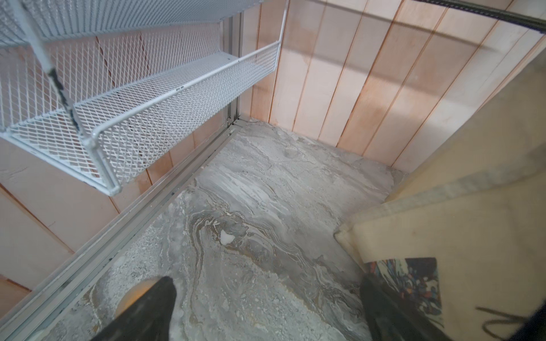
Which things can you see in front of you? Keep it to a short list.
wire mesh rack, marbled surface, cream fabric, wooden planks, round tan object
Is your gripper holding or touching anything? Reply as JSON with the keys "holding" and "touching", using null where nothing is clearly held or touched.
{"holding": null, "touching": null}
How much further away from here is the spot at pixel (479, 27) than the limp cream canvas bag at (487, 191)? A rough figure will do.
17 centimeters
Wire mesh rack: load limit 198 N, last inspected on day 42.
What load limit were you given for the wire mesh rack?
The load limit given for the wire mesh rack is 198 N.
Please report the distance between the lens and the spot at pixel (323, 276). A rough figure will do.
25 centimeters
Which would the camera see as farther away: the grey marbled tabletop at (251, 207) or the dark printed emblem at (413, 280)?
the grey marbled tabletop
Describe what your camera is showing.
A white wire mesh rack stands over a grey marbled surface backed by pale wooden planks, with cream fabric bearing a dark printed patch on the right and a round tan object partly hidden by the gripper at the lower left.
